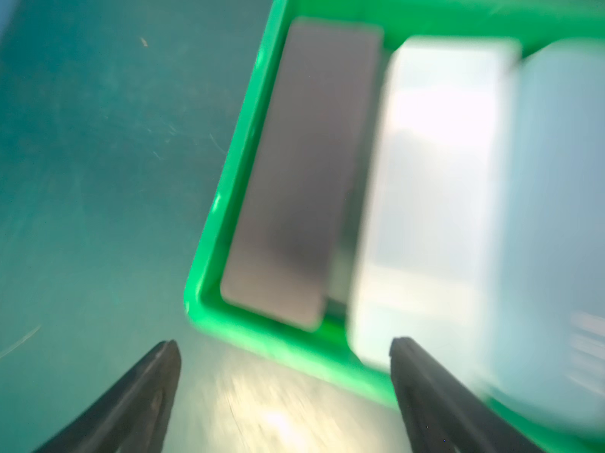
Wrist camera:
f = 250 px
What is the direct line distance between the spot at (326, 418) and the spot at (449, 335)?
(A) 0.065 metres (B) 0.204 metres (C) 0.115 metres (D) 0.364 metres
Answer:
(C)
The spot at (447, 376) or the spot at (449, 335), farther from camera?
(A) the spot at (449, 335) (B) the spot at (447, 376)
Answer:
(A)
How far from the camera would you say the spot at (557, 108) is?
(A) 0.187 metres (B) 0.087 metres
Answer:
(A)
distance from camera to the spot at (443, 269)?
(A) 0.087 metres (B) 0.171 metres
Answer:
(B)
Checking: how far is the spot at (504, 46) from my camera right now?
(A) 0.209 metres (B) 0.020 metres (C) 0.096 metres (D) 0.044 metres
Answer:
(A)
